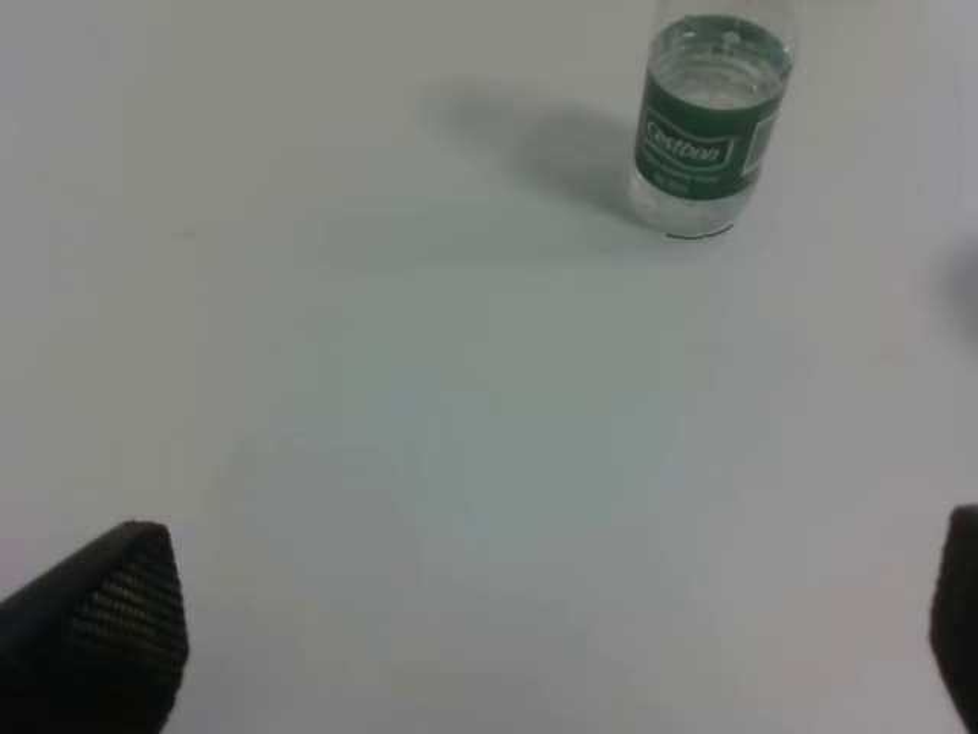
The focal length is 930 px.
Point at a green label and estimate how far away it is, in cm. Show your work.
Pixel: (686, 149)
Opposite edges: (645, 96), (774, 120)
Size in the image = sqrt((774 - 645)**2 + (120 - 96)**2) = 131 px
Real size ~ 5.2 cm
Distance from the camera = focal length * real size / size in the image = 930 * 5.2 / 131 = 36.9 cm
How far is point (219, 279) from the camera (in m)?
0.417
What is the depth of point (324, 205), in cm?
44.5
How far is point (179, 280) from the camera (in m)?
0.416
